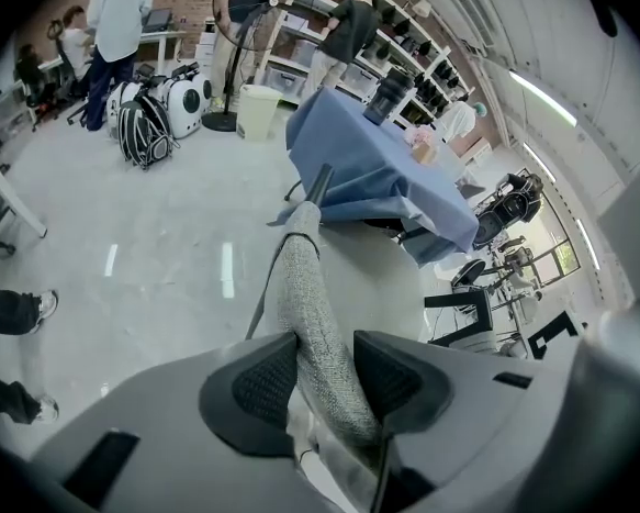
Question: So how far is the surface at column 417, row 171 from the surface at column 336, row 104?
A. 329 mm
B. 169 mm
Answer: A.

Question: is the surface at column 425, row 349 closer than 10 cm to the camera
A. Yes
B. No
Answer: A.

